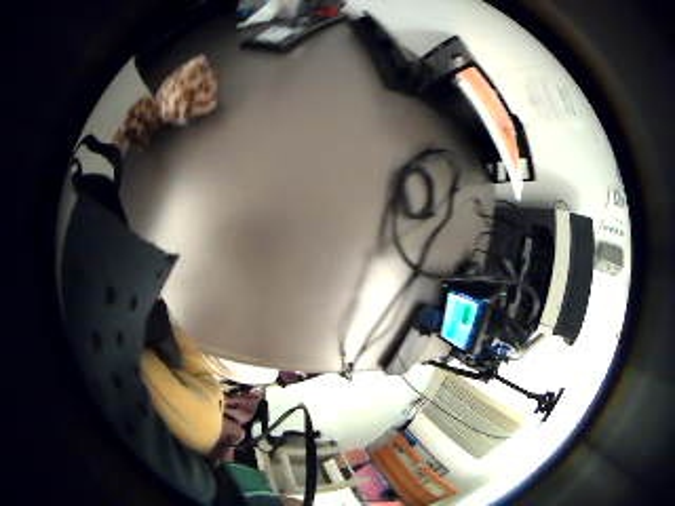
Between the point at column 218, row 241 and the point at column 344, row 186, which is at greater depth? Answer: The point at column 344, row 186
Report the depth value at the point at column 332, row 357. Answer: Approx. 21.1 cm
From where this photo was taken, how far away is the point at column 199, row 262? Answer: Approx. 13.8 cm
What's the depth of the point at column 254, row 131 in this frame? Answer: Approx. 14.2 cm
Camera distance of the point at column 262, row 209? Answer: Approx. 15.8 cm
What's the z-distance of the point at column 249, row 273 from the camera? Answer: Approx. 16.0 cm
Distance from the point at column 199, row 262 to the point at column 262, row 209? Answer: Approx. 9.6 cm
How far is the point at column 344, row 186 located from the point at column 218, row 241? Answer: Approx. 15.8 cm
